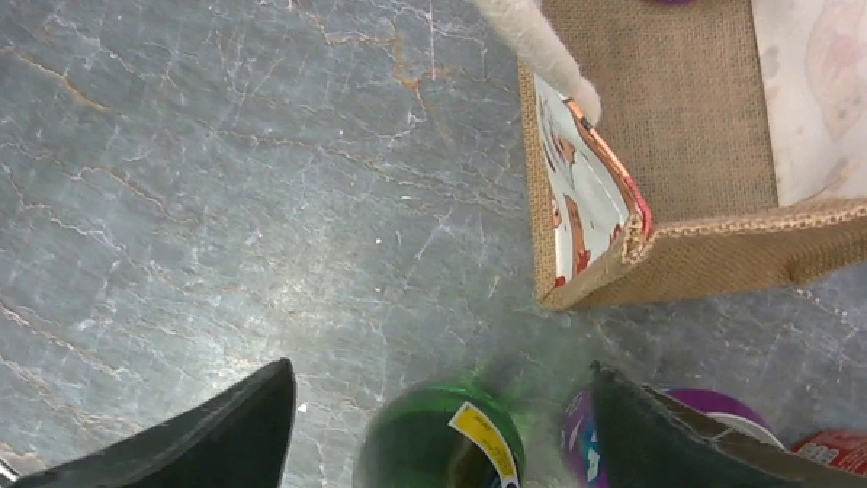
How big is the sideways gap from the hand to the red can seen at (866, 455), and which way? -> Taken left-right from the claw, the red can seen at (866, 455) is located 18.2cm to the right.
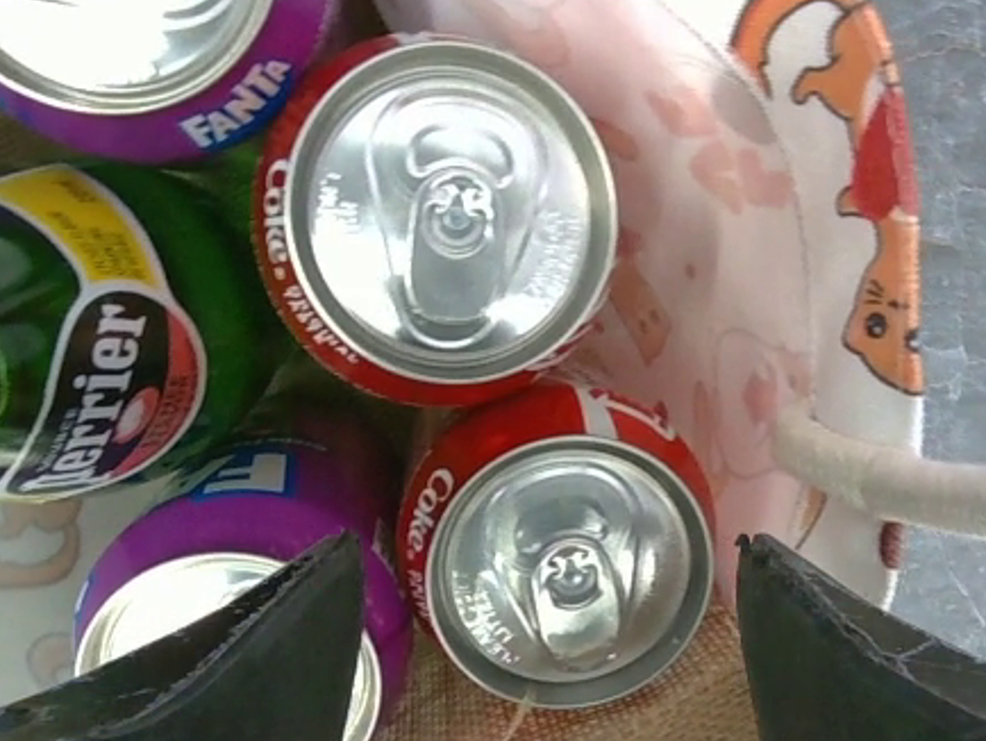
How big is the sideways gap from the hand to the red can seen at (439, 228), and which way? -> Taken left-right from the claw, the red can seen at (439, 228) is located 1.7cm to the left.
